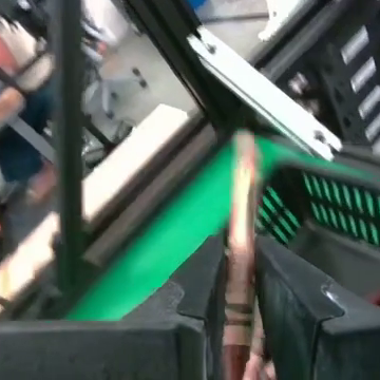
Q: What's the front-to-back distance from pixel column 227, row 53 to pixel column 362, row 142, relative to the camera?
[A] 14.0cm
[B] 7.4cm
A: A
Q: What distance is pixel column 206, row 316 from the camera at?
[A] 6.0cm
[B] 10.1cm
A: A
Q: Between pixel column 227, row 53 and pixel column 287, row 103, how far is it?
[A] 6.7cm
[B] 1.8cm
[C] 3.5cm
A: A
Q: From the camera's point of view, is pixel column 344, row 307 or pixel column 129, row 80 farther away?
[A] pixel column 129, row 80
[B] pixel column 344, row 307
A: A
Q: What distance separates pixel column 287, row 103 from the camera?
[A] 15.9cm
[B] 9.0cm
[C] 28.0cm
A: C
Q: Please tell me the depth of pixel column 199, row 146 as seen from the camera.
[A] 34.8cm
[B] 18.2cm
A: A
Q: If I drew a straight line from pixel column 344, row 307 to pixel column 362, row 142, how long would it be?
[A] 78.9cm
[B] 42.5cm
A: B
Q: From pixel column 206, row 316, how far is pixel column 199, row 146?
[A] 29.6cm
[B] 86.6cm
[C] 50.7cm
A: A
